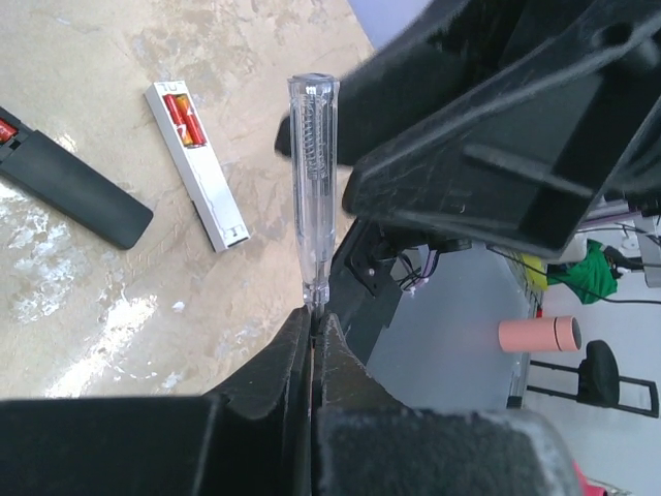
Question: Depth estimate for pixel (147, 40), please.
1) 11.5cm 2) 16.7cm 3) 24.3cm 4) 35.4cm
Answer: 4

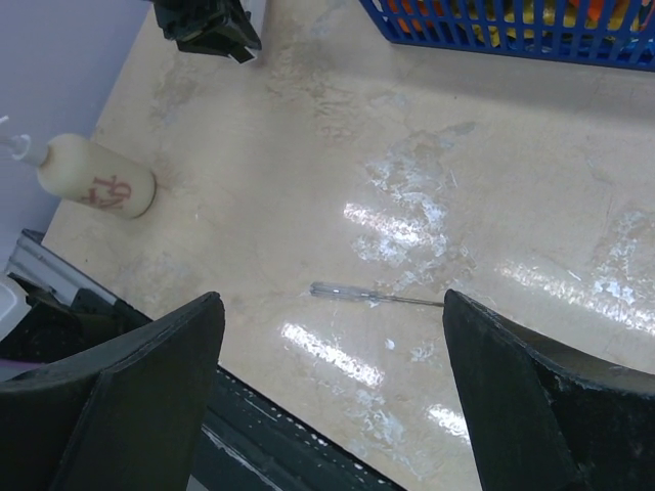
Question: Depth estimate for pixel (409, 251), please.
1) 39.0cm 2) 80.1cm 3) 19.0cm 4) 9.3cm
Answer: 1

